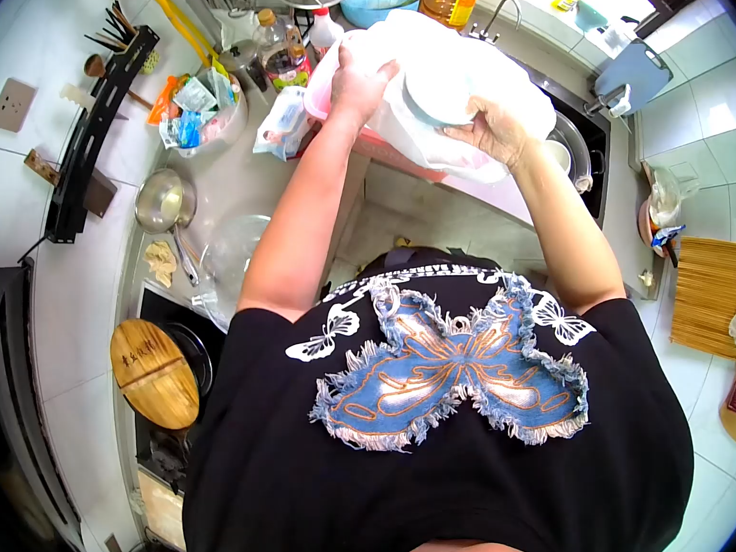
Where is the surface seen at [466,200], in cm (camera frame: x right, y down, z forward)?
(51.9, -39.6, 144.3)

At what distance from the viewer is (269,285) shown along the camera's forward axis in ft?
1.011

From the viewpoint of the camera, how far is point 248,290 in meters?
0.309

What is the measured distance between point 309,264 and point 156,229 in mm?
532

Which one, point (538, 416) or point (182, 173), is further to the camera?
point (182, 173)

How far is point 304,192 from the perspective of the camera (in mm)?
298

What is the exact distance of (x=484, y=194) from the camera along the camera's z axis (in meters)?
0.676

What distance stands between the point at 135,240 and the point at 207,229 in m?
0.273

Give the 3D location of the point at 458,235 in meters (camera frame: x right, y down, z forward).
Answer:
(0.458, -0.206, 1.427)

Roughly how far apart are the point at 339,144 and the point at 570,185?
283 millimetres

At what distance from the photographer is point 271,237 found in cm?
30.5

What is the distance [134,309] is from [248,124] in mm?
653

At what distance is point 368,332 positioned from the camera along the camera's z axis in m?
0.212

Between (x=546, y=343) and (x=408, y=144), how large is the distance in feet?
0.951

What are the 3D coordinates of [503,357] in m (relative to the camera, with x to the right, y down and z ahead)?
(0.094, 0.056, 0.183)

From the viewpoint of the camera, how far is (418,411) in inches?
6.40

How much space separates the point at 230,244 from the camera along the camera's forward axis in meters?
0.620

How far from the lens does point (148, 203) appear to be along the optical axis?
618 millimetres

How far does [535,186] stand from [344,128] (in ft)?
0.791
